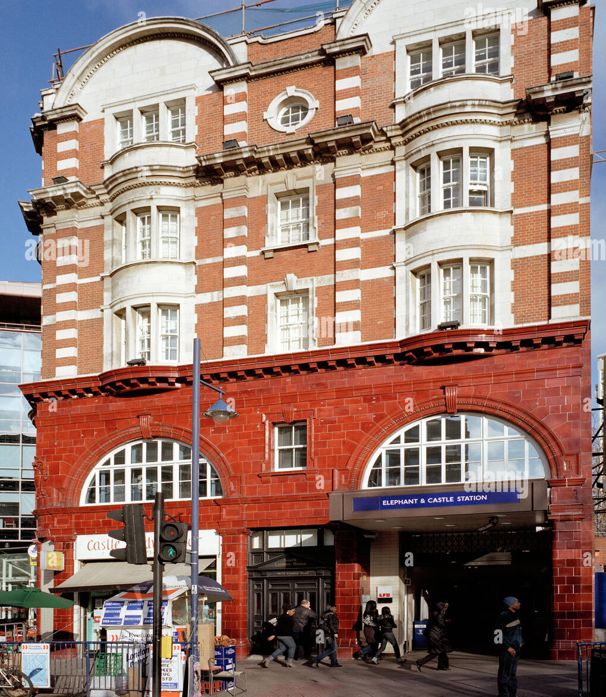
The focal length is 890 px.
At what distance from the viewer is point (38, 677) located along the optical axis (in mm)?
17555

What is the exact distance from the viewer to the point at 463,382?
79.3 feet

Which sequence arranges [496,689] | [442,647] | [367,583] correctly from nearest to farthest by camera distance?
[496,689]
[442,647]
[367,583]

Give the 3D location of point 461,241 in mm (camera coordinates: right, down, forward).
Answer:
(4408, -2976, 24583)

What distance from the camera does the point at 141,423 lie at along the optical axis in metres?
28.0

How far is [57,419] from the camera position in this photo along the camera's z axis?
29526 millimetres

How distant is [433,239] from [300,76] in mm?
7515

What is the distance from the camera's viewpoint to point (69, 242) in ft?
101

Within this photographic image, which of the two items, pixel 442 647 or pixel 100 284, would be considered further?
pixel 100 284

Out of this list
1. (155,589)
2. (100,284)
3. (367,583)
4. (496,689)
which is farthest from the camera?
(100,284)

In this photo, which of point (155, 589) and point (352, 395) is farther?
point (352, 395)

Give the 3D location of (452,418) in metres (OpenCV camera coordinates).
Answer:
(4.14, 1.93, 24.42)

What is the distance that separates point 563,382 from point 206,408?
10.8 meters

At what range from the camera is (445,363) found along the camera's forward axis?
80.3ft

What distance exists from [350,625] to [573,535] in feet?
21.2

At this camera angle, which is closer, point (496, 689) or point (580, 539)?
point (496, 689)

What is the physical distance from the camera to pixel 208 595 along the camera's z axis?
20485 millimetres

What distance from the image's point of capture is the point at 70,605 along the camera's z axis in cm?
2254

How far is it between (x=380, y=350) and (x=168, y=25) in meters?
14.0

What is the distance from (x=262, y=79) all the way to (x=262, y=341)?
28.8ft

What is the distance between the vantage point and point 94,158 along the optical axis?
31132 mm

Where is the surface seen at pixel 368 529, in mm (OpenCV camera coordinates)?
(1828, 5073, 24786)

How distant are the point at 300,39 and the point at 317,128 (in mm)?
3312
